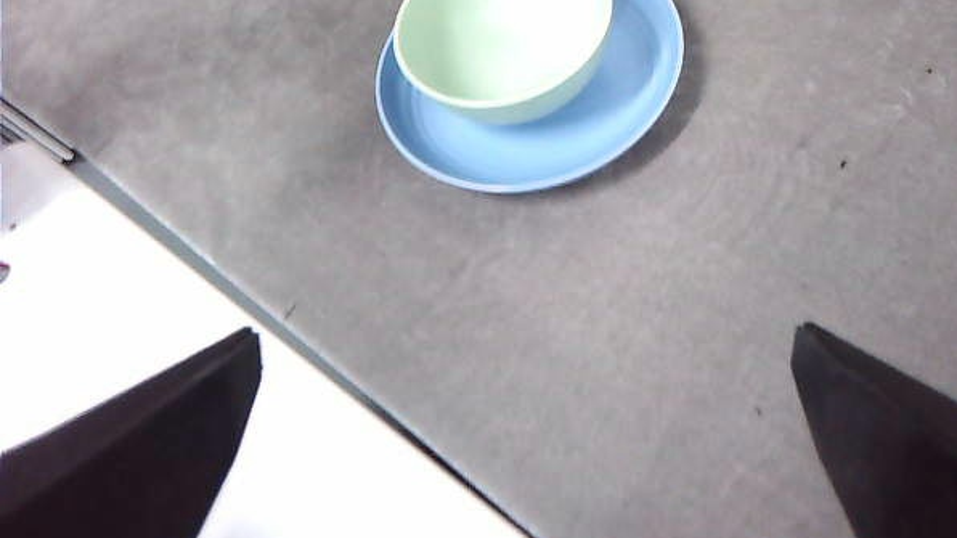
Operator: Tell me how far into the scene the blue plate located at (543, 153) sits, measured from the camera. Use inches.
Robot: The depth is 17.4 inches.
Operator: Give the depth of the green bowl located at (501, 28) relative to the camera. Use inches.
Robot: It's roughly 19.2 inches from the lens.
Operator: Is the blue plate located at (543, 153) on the gripper's line, within 2 inches?
Robot: No
Operator: quick check: the green bowl located at (501, 28) left or right of the tool tip
Robot: Looks like left.
